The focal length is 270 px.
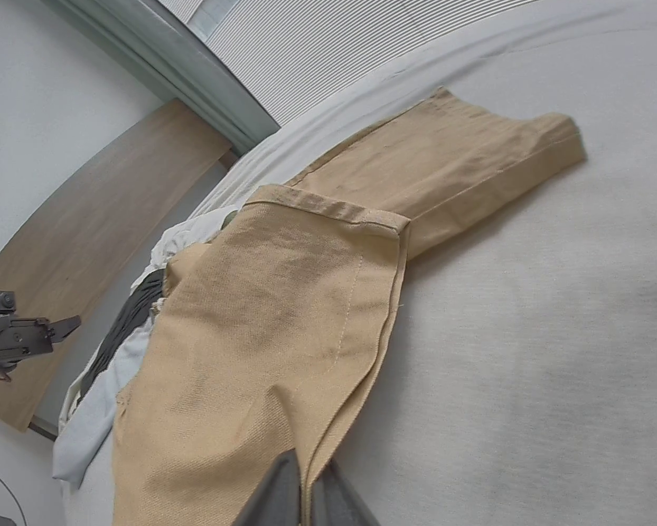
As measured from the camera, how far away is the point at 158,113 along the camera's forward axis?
108.1 cm

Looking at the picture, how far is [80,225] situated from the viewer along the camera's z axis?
748 mm

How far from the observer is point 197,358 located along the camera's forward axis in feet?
0.37

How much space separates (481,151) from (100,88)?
156.6 cm

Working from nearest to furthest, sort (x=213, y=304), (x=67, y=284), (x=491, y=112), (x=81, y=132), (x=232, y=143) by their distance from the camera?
(x=213, y=304)
(x=491, y=112)
(x=67, y=284)
(x=81, y=132)
(x=232, y=143)

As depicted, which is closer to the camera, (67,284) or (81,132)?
(67,284)

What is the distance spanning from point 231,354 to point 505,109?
0.907ft

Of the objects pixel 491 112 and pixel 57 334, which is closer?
pixel 491 112

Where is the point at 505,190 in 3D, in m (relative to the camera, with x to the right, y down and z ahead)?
(0.089, -0.039, 0.126)

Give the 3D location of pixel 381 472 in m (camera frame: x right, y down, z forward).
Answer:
(0.021, 0.076, 0.082)

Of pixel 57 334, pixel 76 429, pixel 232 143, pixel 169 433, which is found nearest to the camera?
pixel 169 433

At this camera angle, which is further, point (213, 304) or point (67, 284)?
point (67, 284)

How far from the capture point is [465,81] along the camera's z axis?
293 millimetres

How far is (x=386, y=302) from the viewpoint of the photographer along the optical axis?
0.355 feet

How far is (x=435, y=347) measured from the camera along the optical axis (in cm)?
10.7

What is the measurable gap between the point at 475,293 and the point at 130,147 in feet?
4.36

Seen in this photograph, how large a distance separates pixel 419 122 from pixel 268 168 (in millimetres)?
402

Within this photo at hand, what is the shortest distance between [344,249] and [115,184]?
1.16m

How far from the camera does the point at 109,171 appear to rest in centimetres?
86.9

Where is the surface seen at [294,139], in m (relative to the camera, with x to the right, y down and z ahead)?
(-0.082, -0.321, 0.688)

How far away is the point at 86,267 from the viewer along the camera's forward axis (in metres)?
0.73

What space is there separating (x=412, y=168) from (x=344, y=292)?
0.472ft

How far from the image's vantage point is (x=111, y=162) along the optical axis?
88.1 centimetres
